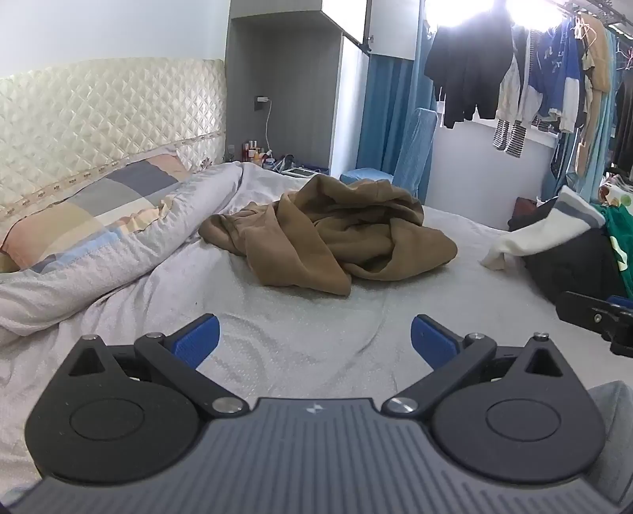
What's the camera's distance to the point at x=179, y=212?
about 0.65 m
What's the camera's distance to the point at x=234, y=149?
about 1.47 m
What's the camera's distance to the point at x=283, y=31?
about 1.35 m
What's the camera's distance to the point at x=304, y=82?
about 1.51 m
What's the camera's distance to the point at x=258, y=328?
about 0.47 m
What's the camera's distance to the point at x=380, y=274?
about 0.59 m
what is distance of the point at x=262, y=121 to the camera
about 1.64 m
